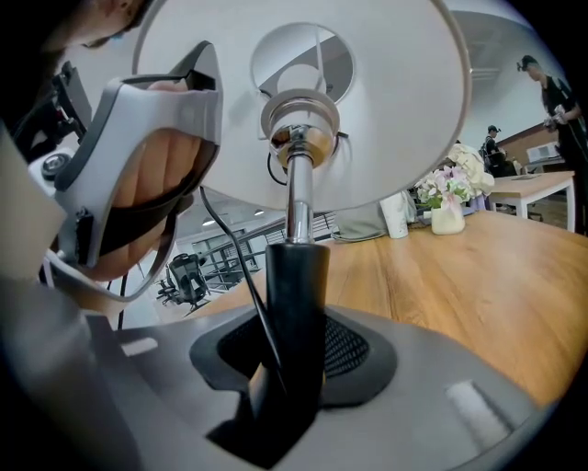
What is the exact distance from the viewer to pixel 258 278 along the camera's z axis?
1.612 ft

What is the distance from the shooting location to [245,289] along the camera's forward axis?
41.9 centimetres

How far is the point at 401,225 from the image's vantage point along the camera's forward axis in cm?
37.1

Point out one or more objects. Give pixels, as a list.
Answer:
- black stem (297, 285)
